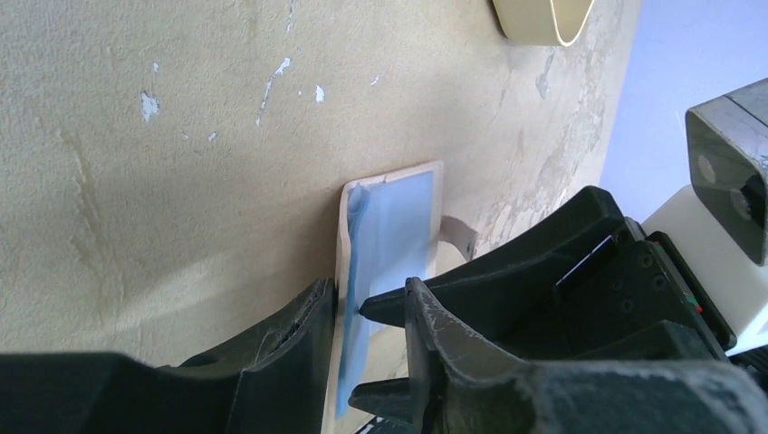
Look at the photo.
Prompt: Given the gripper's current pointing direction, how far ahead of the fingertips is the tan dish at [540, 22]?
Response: Something like 180 mm.

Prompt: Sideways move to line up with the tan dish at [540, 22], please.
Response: Roughly 105 mm right.

